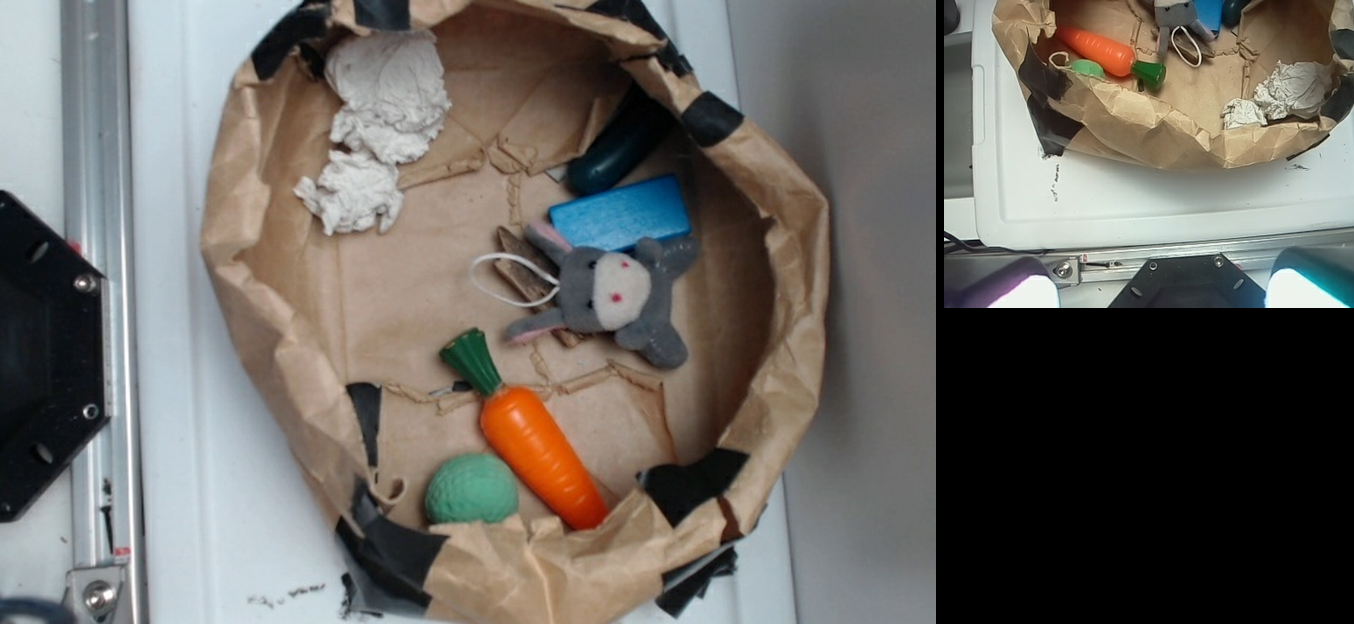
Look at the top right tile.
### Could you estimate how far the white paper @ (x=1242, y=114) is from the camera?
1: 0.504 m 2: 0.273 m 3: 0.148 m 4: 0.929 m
2

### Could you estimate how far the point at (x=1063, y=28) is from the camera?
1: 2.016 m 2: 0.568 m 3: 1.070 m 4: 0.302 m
4

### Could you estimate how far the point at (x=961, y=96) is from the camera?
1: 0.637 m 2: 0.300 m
2

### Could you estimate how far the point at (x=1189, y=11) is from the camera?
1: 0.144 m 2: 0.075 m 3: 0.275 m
3

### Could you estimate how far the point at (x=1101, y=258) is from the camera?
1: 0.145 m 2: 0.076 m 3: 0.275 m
3

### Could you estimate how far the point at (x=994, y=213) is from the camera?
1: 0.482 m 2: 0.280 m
2

